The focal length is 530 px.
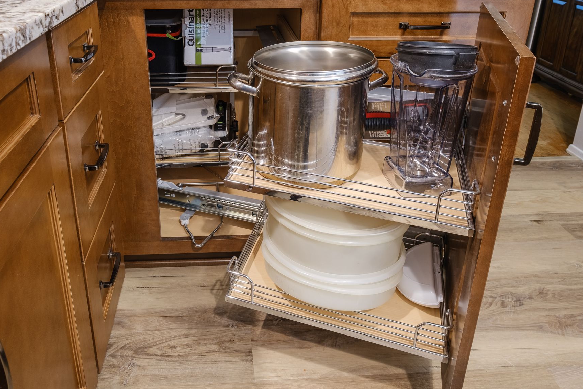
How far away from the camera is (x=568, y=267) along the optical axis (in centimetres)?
174

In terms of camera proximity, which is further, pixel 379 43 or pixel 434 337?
pixel 379 43

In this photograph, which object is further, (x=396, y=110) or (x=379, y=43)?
(x=379, y=43)

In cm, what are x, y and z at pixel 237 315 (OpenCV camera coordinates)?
(-15, 34, 148)

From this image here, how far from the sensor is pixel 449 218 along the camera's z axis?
38.8 inches

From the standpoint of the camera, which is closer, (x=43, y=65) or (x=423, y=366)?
(x=43, y=65)

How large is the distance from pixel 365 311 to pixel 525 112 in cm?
246

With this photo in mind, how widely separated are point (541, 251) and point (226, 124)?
1171 millimetres

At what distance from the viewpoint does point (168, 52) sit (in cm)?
158

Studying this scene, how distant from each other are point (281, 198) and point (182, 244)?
1.94ft

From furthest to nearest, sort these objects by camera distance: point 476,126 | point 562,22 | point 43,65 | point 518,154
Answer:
1. point 562,22
2. point 518,154
3. point 476,126
4. point 43,65

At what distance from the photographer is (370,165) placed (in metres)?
1.17

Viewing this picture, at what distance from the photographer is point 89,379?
3.68ft

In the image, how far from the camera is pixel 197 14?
1.55m

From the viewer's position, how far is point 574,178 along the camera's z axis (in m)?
2.34

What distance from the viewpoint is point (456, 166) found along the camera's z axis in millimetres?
1170

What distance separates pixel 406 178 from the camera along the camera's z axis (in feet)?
3.50

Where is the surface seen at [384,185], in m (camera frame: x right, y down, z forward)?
(0.19, -0.02, 1.09)

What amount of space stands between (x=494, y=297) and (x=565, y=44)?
95.8 inches

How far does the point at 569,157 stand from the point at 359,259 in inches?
75.3

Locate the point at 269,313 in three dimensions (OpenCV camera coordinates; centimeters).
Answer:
(-6, 30, 135)

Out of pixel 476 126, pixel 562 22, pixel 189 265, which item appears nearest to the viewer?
pixel 476 126

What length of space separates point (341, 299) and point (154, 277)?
729 mm
